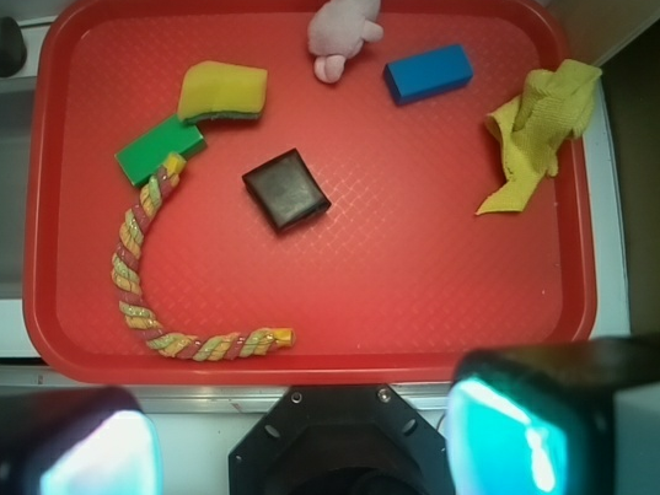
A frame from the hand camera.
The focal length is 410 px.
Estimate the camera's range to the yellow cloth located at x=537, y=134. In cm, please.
About 30.4 centimetres
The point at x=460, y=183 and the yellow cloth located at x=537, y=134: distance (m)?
About 0.065 metres
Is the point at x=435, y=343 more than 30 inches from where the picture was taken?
No
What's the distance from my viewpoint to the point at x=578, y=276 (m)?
About 0.311 metres
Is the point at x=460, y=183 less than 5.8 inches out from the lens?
No
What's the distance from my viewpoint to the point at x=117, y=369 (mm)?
About 273 millimetres
